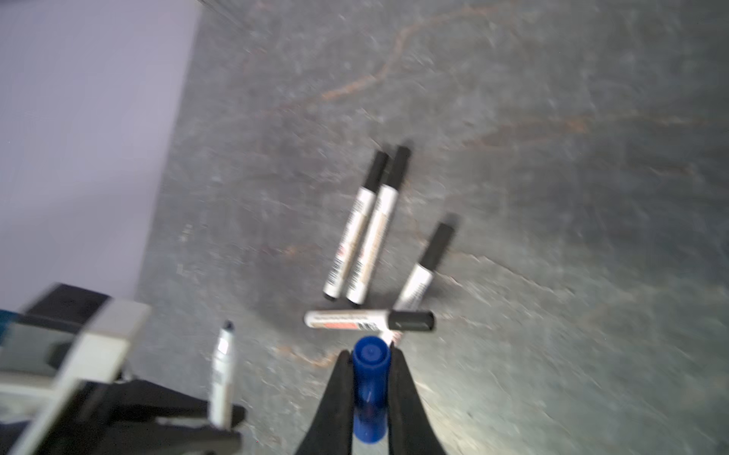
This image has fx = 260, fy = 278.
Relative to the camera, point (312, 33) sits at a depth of 313 mm.
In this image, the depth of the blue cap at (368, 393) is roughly 84 mm.
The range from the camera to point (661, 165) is 141 mm.
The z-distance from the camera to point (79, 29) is 416 mm.
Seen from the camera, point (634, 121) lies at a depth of 149 mm.
